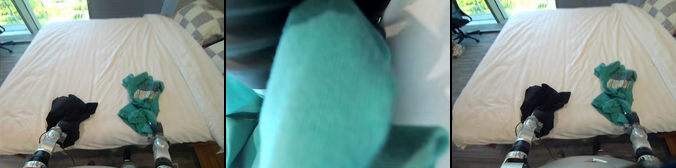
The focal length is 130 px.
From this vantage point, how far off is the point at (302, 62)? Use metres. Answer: Approximately 0.05 m.
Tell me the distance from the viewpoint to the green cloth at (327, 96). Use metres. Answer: Approximately 0.05 m.
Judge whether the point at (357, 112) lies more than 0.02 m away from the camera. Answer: Yes.
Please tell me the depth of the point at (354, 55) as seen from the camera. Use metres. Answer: Approximately 0.05 m.
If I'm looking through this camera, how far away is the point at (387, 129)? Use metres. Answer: Approximately 0.05 m.
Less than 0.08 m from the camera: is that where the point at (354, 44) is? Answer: Yes.
